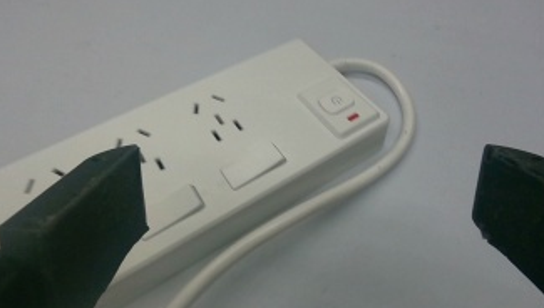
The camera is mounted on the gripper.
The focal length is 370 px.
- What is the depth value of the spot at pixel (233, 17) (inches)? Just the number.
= 11.4
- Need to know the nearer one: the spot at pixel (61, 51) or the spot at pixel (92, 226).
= spot at pixel (92, 226)
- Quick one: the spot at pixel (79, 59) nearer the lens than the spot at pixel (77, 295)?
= no
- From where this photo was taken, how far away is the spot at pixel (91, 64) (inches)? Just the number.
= 10.3
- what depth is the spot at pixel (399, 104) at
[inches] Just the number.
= 9.0
